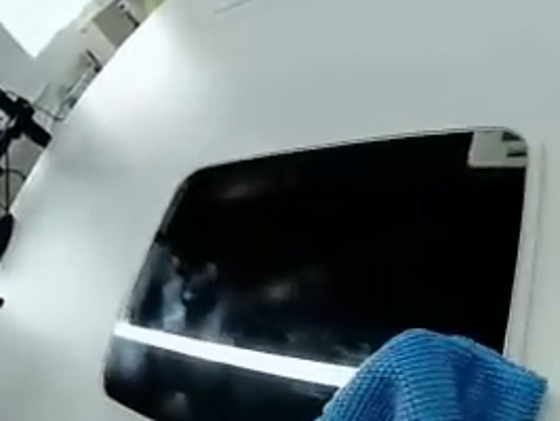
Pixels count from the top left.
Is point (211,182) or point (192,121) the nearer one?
Point (211,182).
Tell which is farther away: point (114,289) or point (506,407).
Point (114,289).
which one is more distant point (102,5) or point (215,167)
Point (102,5).
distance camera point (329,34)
Roughly 13.4 inches.
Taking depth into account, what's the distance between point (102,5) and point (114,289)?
Roughly 201.5 inches.
